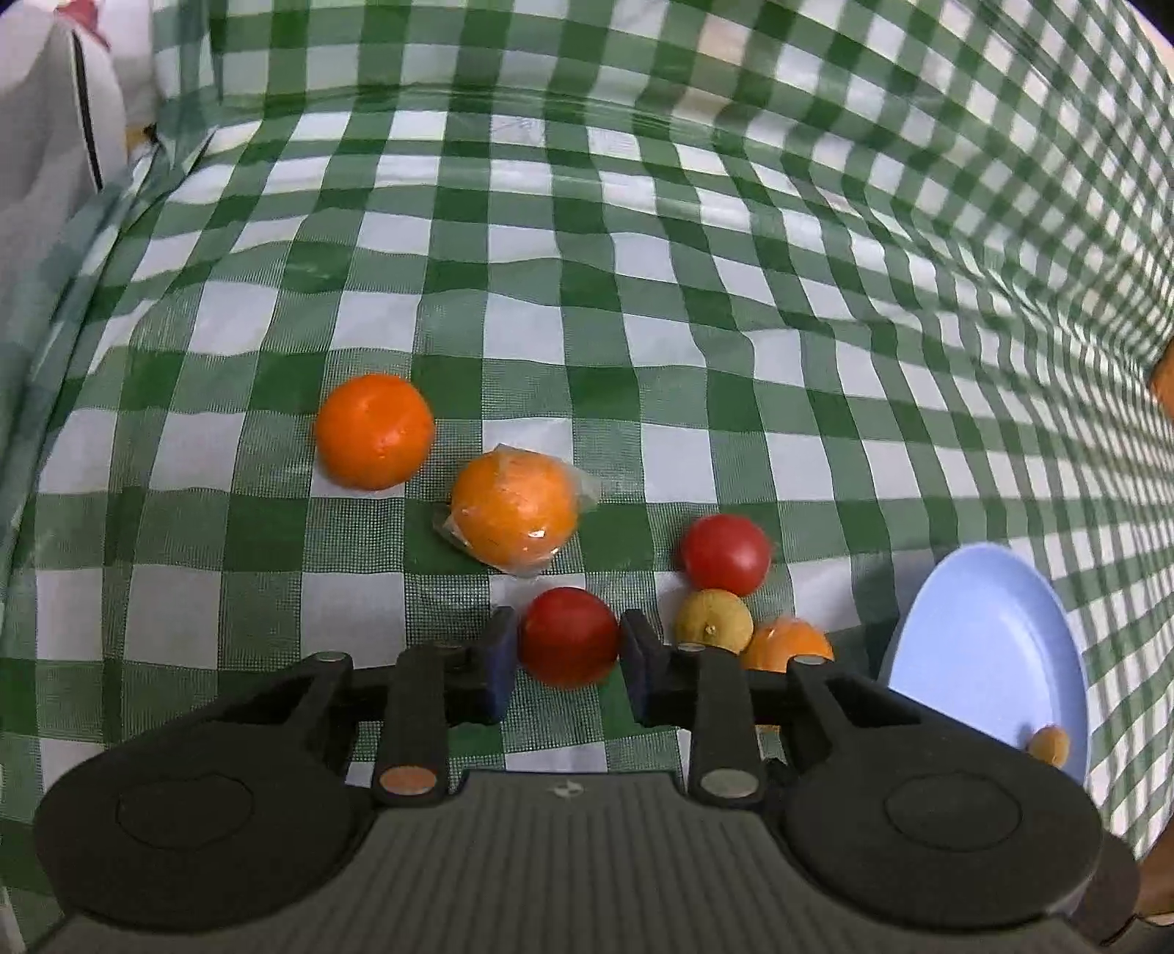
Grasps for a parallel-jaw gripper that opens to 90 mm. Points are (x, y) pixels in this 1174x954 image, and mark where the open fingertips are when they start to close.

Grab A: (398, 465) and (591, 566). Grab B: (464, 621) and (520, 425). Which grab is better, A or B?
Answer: B

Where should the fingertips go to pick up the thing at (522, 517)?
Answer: [[435, 568], [577, 474]]

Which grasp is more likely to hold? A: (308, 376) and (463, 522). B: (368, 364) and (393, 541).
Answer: B

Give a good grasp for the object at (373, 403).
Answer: [[290, 460], [464, 429]]

